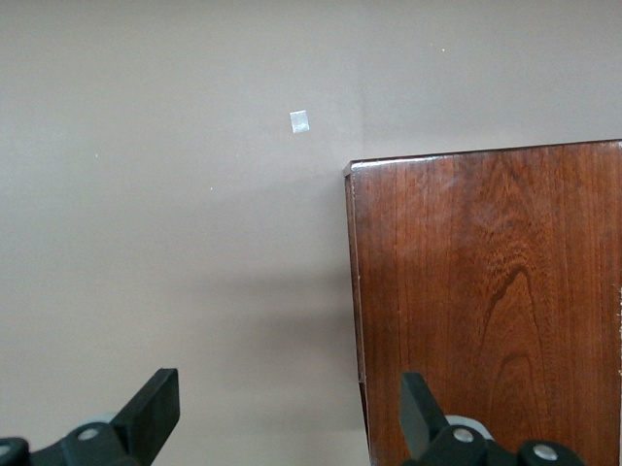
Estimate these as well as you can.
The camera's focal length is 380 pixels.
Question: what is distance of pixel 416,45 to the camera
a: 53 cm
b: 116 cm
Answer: a

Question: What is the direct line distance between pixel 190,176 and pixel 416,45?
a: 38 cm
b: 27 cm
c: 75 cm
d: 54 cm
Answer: a

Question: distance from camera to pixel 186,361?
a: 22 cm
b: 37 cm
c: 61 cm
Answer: c

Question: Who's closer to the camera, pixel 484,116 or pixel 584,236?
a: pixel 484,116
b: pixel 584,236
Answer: b

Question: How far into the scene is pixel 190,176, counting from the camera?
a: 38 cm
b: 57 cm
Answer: b

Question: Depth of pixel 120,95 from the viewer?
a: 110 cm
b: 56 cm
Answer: b

